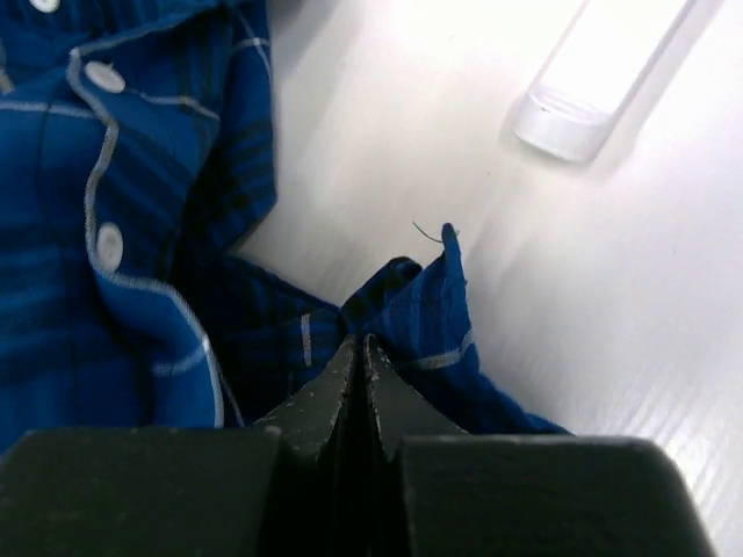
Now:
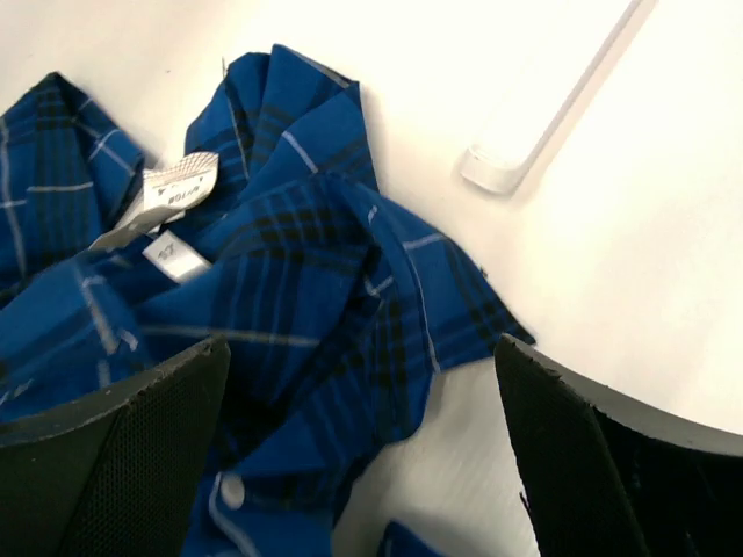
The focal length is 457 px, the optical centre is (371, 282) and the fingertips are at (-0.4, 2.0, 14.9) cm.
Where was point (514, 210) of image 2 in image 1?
[594, 185]
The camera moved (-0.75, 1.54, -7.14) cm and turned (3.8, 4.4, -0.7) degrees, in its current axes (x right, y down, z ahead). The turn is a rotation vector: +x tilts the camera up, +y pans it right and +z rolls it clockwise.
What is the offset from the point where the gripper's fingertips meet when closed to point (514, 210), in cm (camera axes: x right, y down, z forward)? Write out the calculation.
In image 1: (594, 185)
Lens distortion: small
Without the rotation = (594, 185) rotated by (-3.8, -4.4, 0.7) degrees = (551, 221)
Shift in x = 551 − 514 = 37 px
Pixels from centre = 551 − 371 = 180 px
Depth = (focal length × move right − pixels from centre × move ahead) ÷ shift = (457 × (-0.75) − 180 × (-7.14)) ÷ 37 = (-342.75 − (-1285.2)) ÷ 37 = 942.45 ÷ 37 = 25.5 cm
Right of the camera = (x − centre x) × depth ÷ focal length = (514 − 371) × 25.5 ÷ 457 = 8.0 cm
Down from the camera = (y − centre y) × depth ÷ focal length = (210 − 282) × 25.5 ÷ 457 = -4.0 cm
From the fingertips = (right, down, depth) − fingertips = (8.0, -4.0, 25.5) − (-0.4, 2.0, 14.9) = (8.4, -6.0, 10.6) cm
Is that point where the fingertips would close? no
